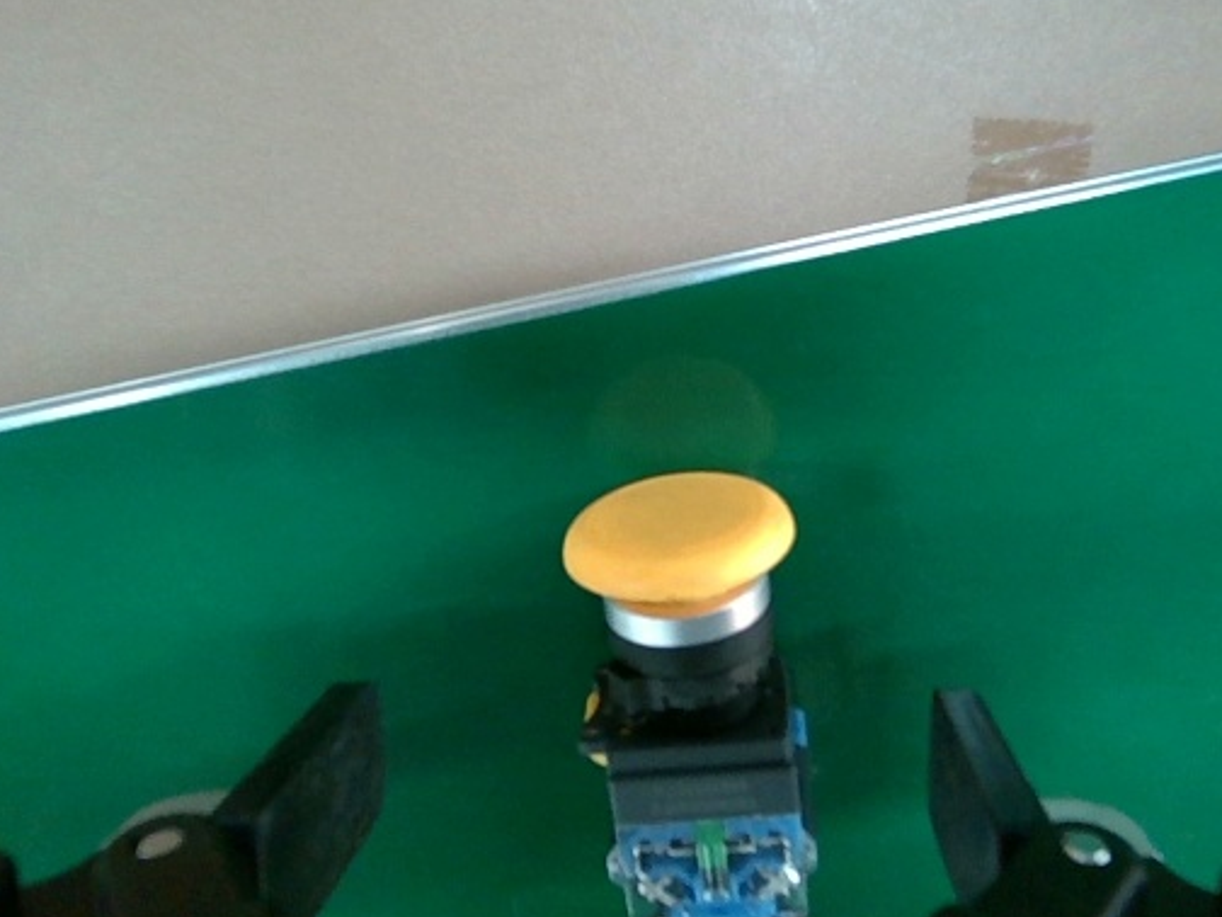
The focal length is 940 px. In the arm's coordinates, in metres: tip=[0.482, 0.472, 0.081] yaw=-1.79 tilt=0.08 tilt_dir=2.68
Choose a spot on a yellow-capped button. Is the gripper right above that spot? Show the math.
Yellow-capped button: pixel (684, 721)
Where the gripper would land: (664, 714)
Offset right in the image ≈ 0.004 m
Offset up in the image ≈ 0.004 m
Image right, in the arm's axes = (cos(yaw), sin(yaw)) = (cos(-1.79), sin(-1.79)) = (-0.217, -0.976)
Image up, in the arm's axes = (-sin(yaw), cos(yaw)) = (0.976, -0.217)
Move = offset right · image right + offset up · image up = 0.004 · (-0.217, -0.976) + 0.004 · (0.976, -0.217) = (0.003, -0.005) m
New position = tip + move = (0.482, 0.472) + (0.003, -0.005) = (0.485, 0.467) m
Length of the move = √(0.003² + (-0.005)²) = 0.006 m
Lined up (within 0.02 m)? 0.006 < 0.02, so yes
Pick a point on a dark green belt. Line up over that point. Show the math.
Dark green belt: pixel (1208, 493)
Where the gripper would land: (664, 714)
Offset right in the image ≈ 0.101 m
Offset up in the image ≈ 0.034 m
Image right, in the arm's axes = (cos(yaw), sin(yaw)) = (cos(-1.79), sin(-1.79)) = (-0.217, -0.976)
Image up, in the arm's axes = (-sin(yaw), cos(yaw)) = (0.976, -0.217)
Move = offset right · image right + offset up · image up = 0.101 · (-0.217, -0.976) + 0.034 · (0.976, -0.217) = (0.011, -0.106) m
New position = tip + move = (0.482, 0.472) + (0.011, -0.106) = (0.493, 0.366) m
Length of the move = √(0.011² + (-0.106)²) = 0.107 m
Lined up before moving (within 0.02 m)? 0.107 ≥ 0.02, so no
